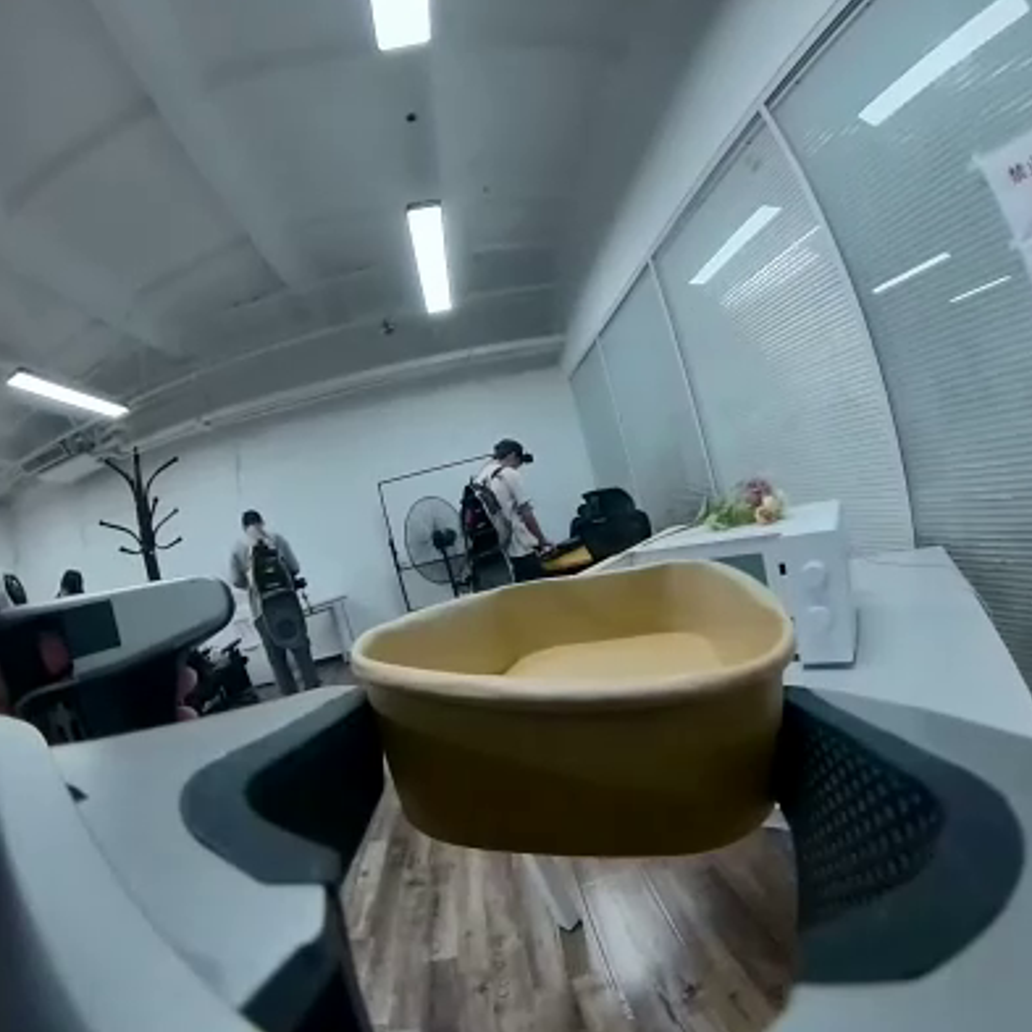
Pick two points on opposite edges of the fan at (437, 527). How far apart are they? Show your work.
Physical size ≈ 85.1 cm
Opposite edges: (437, 497), (437, 581)
Size in the image = 581 − 497 = 84 px
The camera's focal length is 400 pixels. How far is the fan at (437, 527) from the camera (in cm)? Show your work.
Depth = focal length × physical size ÷ size in the image = 400 × 85.1 ÷ 84 = 405.2 cm
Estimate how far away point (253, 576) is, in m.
2.617
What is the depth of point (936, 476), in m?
0.986
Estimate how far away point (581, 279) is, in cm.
323.3
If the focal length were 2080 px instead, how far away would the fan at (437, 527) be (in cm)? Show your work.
Depth = focal length × physical size ÷ size in the image = 2080 × 85.1 ÷ 84 = 2107.2 cm
